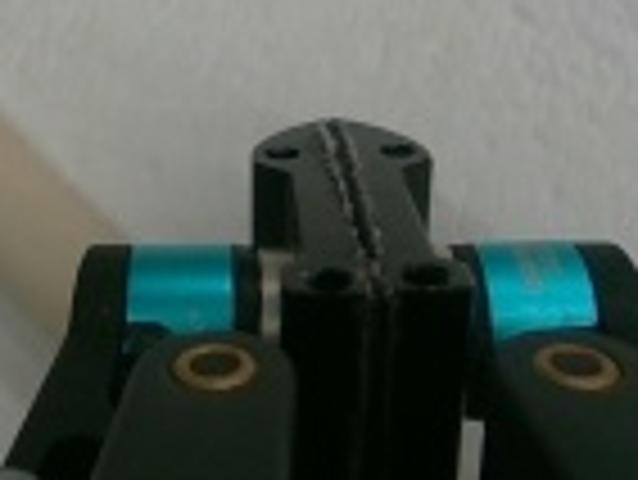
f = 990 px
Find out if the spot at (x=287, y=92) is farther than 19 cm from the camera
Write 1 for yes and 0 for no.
0

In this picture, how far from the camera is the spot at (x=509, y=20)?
That's 12.5 cm.

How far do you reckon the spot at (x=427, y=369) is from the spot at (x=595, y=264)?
Estimated: 1.8 cm.

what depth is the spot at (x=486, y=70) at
Roughly 12.2 cm from the viewpoint.

